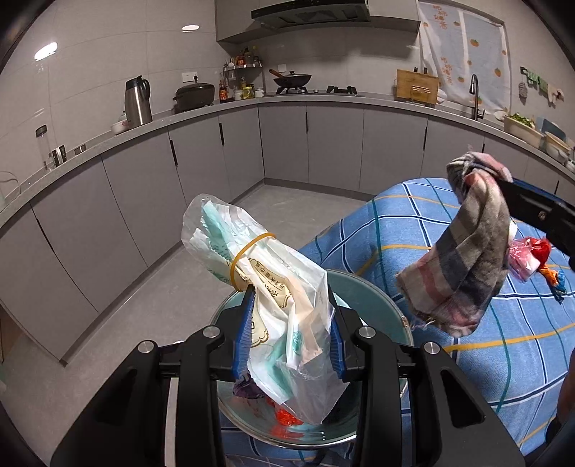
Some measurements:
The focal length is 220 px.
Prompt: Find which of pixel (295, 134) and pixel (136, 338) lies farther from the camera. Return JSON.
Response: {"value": "pixel (295, 134)"}

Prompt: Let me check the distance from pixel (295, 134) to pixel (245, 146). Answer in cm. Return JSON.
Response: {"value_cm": 38.6}

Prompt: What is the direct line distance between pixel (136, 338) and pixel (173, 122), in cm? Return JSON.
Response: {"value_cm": 107.4}

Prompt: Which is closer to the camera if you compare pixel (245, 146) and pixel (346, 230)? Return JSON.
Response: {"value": "pixel (346, 230)"}

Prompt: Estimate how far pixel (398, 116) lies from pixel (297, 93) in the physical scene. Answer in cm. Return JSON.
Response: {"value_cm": 83.2}

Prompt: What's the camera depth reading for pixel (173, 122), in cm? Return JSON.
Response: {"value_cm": 92.3}

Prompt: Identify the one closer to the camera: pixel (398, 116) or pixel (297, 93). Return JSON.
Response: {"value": "pixel (398, 116)"}

